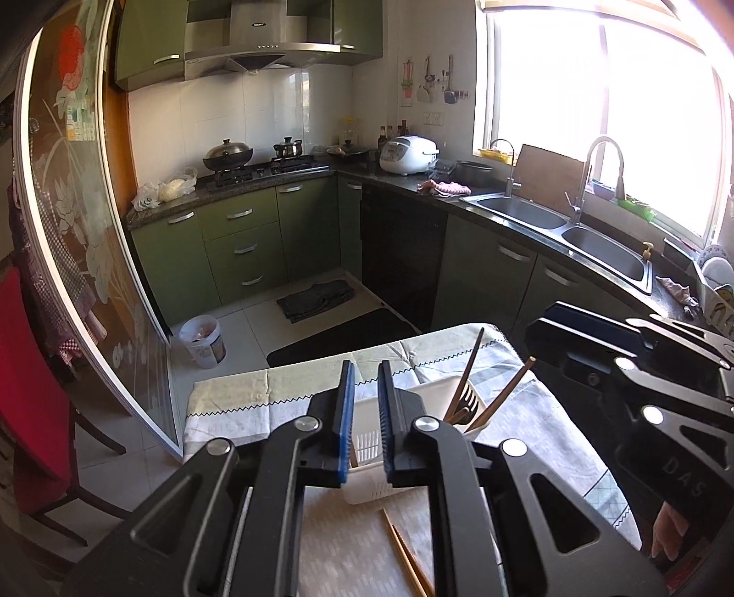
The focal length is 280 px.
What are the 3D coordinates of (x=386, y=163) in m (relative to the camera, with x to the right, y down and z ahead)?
(0.117, -0.756, 1.422)

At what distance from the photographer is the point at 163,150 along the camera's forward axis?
1.33 meters

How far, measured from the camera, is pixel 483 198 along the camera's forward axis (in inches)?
43.41

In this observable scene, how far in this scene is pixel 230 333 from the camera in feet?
5.17

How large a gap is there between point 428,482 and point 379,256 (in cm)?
152.9

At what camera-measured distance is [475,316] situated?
3.624 feet

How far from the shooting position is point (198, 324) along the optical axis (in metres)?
1.38

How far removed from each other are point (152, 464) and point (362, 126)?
2.54 meters

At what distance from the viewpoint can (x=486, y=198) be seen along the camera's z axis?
1.11 metres

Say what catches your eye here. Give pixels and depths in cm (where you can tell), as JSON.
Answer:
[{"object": "white basket", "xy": [367, 441]}, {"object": "bench", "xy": [230, 404], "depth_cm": 39.8}]

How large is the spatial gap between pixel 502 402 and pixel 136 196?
1.95 m

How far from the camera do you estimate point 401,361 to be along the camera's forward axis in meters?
0.48

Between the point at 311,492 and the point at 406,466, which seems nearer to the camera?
the point at 406,466

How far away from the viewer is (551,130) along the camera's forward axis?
3.348 feet

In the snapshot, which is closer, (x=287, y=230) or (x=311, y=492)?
(x=311, y=492)

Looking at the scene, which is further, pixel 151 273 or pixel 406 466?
pixel 151 273

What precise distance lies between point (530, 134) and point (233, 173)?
176.8cm

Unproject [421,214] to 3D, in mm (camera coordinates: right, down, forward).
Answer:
(243, -372, 1158)
